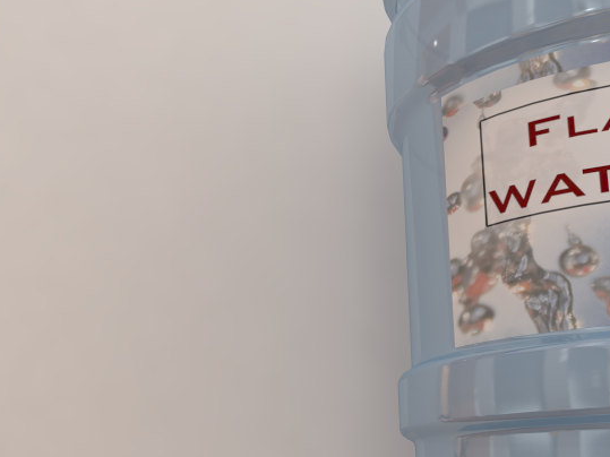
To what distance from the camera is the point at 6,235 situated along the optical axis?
95 centimetres

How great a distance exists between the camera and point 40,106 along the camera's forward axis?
981 millimetres

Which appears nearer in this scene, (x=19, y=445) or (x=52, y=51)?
(x=19, y=445)

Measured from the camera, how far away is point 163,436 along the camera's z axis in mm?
909

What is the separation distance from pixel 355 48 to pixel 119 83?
0.79 feet

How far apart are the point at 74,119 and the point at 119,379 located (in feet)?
0.85

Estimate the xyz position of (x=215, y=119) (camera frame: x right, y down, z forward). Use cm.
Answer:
(-9, -11, 99)

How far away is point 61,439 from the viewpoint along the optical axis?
0.90m

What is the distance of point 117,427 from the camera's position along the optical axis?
0.91m

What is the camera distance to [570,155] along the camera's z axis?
584 millimetres

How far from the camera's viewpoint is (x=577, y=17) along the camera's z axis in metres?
0.59

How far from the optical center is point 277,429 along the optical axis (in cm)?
92

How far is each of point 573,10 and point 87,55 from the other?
0.55 m

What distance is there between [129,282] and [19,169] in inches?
6.1

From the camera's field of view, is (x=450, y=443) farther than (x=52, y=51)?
No

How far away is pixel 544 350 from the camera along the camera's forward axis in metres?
0.56

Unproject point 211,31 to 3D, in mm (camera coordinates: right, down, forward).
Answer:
(-95, -199, 1016)

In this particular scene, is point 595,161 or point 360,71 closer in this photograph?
point 595,161

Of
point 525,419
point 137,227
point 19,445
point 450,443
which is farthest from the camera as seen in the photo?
point 137,227

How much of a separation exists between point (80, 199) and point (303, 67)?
26cm

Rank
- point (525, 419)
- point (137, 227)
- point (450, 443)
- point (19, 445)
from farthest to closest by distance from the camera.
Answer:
point (137, 227), point (19, 445), point (450, 443), point (525, 419)

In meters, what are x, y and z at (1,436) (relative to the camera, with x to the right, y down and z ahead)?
(-0.27, 0.19, 0.90)

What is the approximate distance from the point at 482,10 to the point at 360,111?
15.0 inches
